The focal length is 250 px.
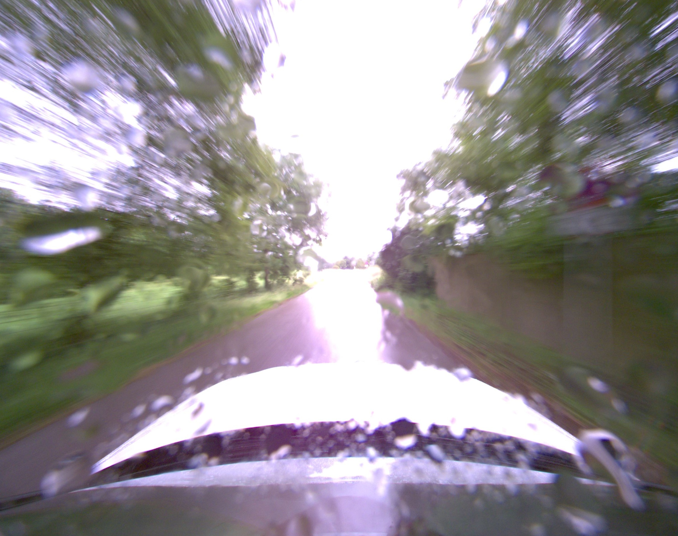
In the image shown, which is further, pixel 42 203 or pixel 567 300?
pixel 42 203

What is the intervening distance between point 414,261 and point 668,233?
29.3 ft

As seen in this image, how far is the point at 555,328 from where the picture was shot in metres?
4.66

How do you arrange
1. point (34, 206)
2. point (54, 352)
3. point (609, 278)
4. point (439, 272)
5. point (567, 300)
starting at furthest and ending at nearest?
point (439, 272), point (34, 206), point (54, 352), point (567, 300), point (609, 278)

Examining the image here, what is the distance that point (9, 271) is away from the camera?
5.61 meters

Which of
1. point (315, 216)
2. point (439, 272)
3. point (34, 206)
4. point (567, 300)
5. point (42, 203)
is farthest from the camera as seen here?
point (315, 216)

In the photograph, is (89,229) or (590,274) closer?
(590,274)

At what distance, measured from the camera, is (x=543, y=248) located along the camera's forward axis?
4954 mm

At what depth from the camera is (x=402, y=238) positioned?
13.8 meters

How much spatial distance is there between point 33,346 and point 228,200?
18.8 feet

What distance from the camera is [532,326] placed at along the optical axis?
525 cm

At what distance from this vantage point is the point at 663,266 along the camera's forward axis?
2.83 m

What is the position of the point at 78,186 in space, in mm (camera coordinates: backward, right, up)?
(-5293, -5525, 1642)

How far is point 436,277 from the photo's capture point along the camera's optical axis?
10.9 m

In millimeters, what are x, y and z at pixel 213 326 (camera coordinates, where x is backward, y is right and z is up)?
(-6454, -3313, -1498)

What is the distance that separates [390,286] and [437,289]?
4673 mm

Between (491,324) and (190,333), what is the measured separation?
738 centimetres

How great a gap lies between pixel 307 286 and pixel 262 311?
38.2 feet

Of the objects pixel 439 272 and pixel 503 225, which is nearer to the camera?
pixel 503 225

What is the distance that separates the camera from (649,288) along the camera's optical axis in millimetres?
3005

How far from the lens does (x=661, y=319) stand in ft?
9.28

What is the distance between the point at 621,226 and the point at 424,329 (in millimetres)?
3958

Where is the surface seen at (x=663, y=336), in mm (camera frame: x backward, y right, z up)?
(-3036, 3826, -823)
